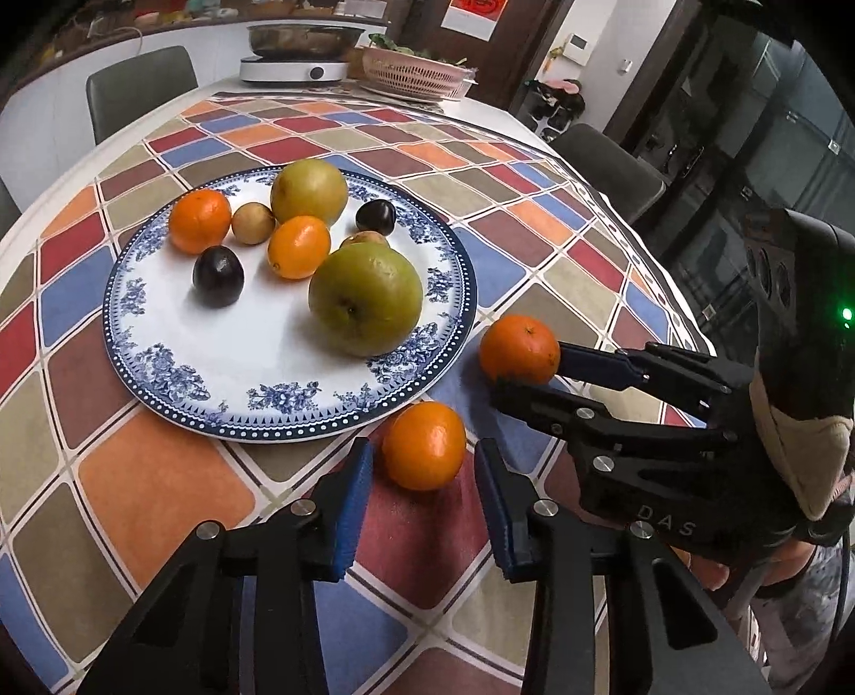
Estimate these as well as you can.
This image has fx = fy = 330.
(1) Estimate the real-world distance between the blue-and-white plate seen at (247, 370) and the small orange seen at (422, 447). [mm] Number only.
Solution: 81
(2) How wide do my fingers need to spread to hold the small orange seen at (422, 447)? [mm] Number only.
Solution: 29
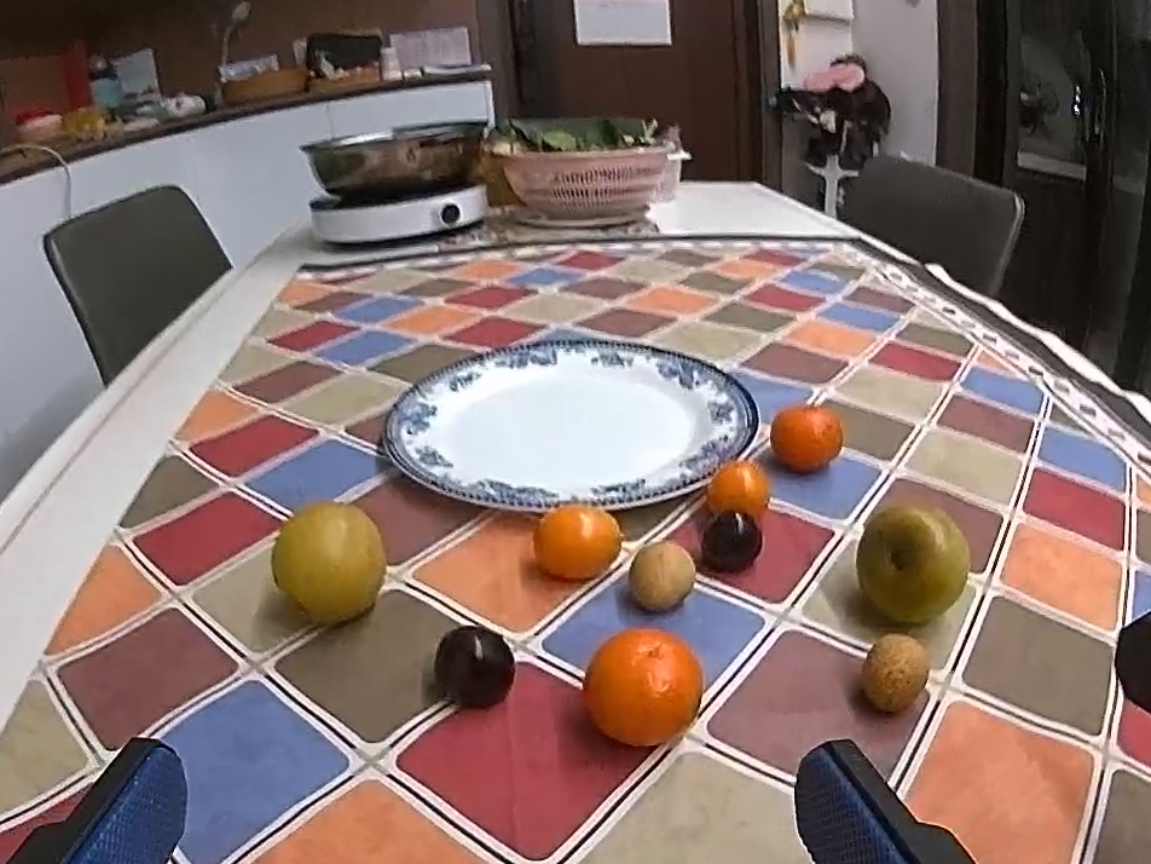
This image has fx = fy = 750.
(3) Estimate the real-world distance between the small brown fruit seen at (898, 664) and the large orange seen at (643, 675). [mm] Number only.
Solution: 96
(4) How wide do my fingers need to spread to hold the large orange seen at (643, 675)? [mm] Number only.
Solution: 39
